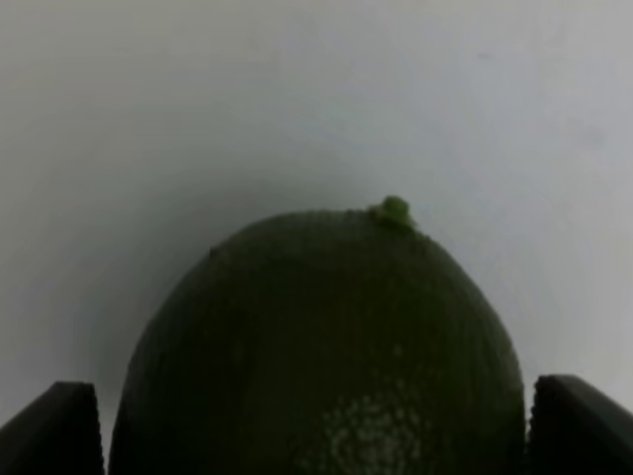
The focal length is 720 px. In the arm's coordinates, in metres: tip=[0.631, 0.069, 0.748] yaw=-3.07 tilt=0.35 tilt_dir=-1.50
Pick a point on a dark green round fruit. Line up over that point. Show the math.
Dark green round fruit: at (317, 366)
Spot straight below the gripper: (313, 404)
Offset right in the image ≈ 0.000 m
Offset up in the image ≈ 0.014 m
Image right, in the arm's axes = (cos(yaw), sin(yaw)) = (cos(-3.07), sin(-3.07)) = (-0.997, -0.072)
Image up, in the arm's axes = (-sin(yaw), cos(yaw)) = (0.072, -0.997)
Move = offset right × image right + offset up × image up = 0.000 × (-0.997, -0.072) + 0.014 × (0.072, -0.997) = (0.001, -0.014) m
Target = tip + move = (0.631, 0.069) + (0.001, -0.014) = (0.632, 0.055) m
Length of the move = √(0.001² + (-0.014)²) = 0.014 m
Already lined up (within 0.02 m)? 0.014 < 0.02, so yes
